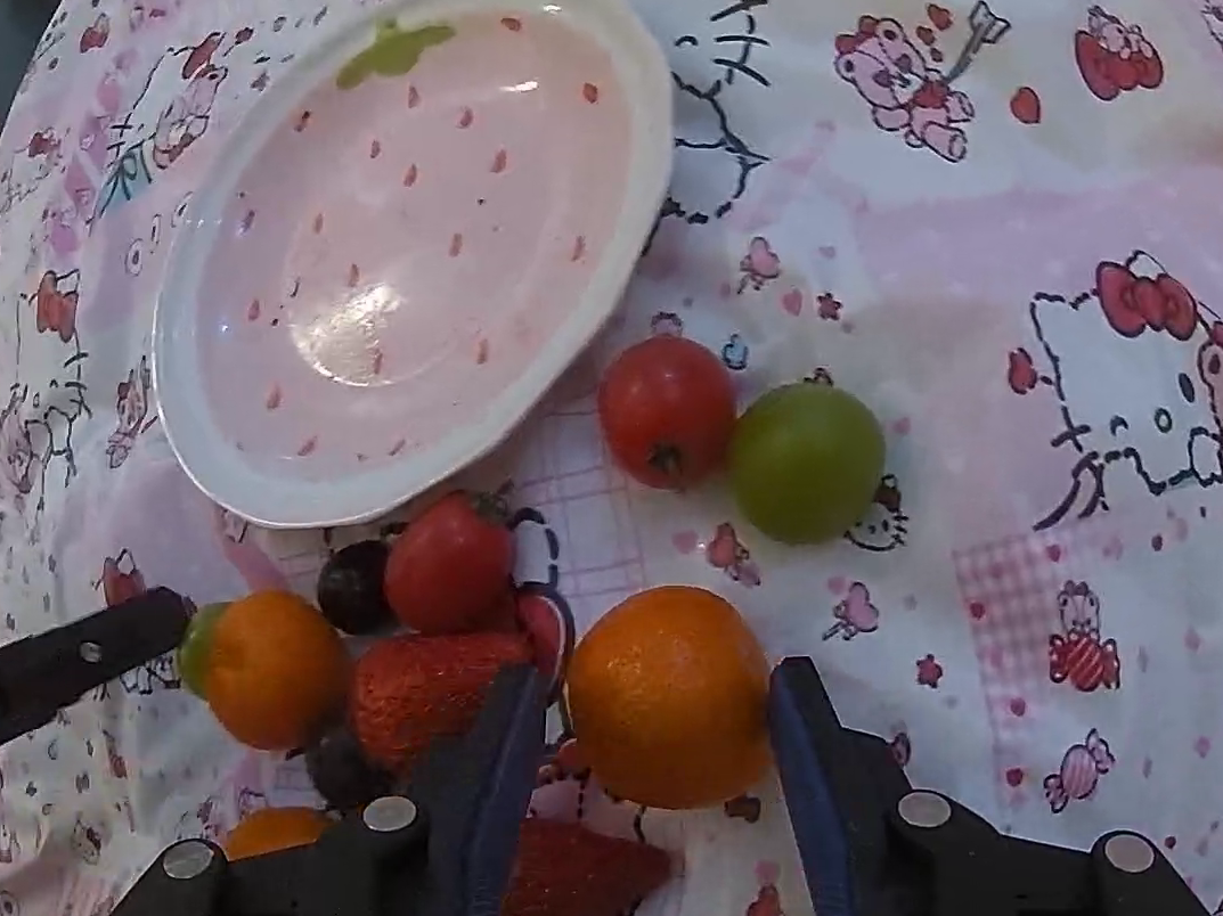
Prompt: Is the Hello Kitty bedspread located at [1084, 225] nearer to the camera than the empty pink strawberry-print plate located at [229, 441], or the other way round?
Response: The Hello Kitty bedspread.

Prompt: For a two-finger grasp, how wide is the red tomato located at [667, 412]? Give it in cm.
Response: 2.9 centimeters.

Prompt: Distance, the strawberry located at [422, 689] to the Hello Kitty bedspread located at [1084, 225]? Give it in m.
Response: 0.183 meters.

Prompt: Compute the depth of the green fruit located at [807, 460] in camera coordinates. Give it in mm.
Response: 131 millimeters.

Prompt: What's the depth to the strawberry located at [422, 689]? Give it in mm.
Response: 145 millimeters.

